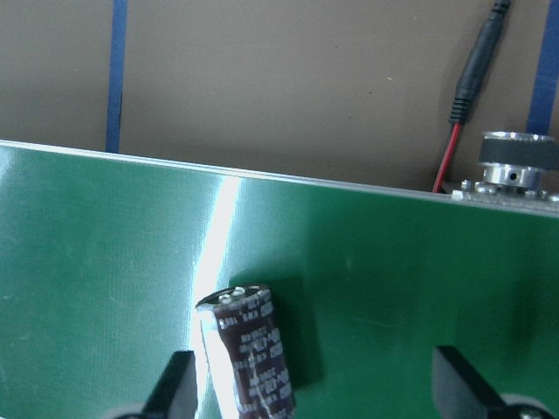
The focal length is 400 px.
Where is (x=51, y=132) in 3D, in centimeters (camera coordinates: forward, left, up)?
(27.8, 16.2, 5.2)

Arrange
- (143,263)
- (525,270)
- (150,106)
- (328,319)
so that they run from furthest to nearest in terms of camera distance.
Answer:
(150,106)
(143,263)
(328,319)
(525,270)

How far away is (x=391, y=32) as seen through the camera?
0.21m

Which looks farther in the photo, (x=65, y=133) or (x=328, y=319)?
(x=65, y=133)

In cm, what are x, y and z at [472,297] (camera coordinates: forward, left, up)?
(15.3, -7.2, -3.4)

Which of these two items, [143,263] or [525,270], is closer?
[525,270]

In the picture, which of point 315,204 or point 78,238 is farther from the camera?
point 78,238

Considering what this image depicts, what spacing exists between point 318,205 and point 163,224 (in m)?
0.07

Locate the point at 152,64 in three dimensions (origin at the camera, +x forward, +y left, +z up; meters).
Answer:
(0.251, 0.082, 0.089)

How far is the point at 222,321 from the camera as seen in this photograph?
15.6 centimetres

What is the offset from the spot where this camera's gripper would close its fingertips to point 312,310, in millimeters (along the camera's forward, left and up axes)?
(12, -1, 16)

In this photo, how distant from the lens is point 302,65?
0.23 meters

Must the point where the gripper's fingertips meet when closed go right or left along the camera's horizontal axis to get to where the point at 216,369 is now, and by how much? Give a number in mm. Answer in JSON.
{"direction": "left", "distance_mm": 38}

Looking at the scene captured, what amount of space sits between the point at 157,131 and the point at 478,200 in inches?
7.53

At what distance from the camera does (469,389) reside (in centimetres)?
11.3

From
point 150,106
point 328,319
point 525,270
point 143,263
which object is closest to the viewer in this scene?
point 525,270

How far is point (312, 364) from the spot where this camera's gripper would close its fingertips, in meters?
0.02

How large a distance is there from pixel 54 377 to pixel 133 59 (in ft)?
0.62

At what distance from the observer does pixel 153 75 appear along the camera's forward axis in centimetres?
25.2

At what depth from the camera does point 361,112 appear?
0.720 ft

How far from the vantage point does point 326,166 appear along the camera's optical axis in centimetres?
22.8

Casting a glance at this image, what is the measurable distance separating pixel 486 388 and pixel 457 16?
17.4 cm

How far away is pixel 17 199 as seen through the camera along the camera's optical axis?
0.677ft

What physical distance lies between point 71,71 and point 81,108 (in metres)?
0.03

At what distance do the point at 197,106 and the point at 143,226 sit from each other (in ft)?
0.30

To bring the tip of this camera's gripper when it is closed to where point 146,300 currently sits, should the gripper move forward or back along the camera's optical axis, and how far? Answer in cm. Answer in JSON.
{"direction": "forward", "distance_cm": 3.5}

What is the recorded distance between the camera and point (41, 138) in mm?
281
